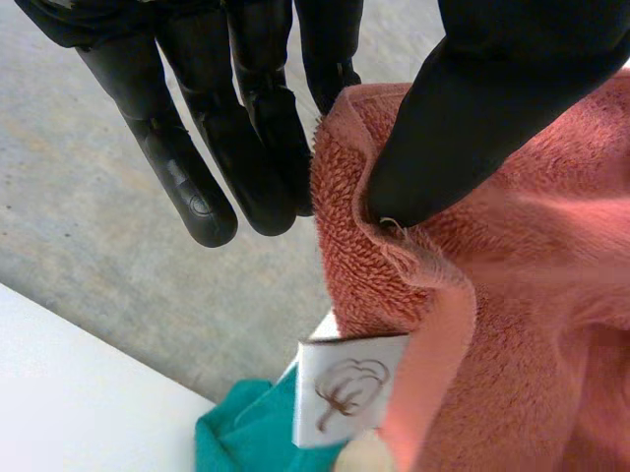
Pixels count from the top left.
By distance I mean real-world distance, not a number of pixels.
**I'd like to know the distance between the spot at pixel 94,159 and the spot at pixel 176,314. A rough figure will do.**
12 in

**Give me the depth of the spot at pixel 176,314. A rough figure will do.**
28 in

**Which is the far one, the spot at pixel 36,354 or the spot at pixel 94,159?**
The spot at pixel 94,159

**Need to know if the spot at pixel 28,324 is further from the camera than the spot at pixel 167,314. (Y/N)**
N

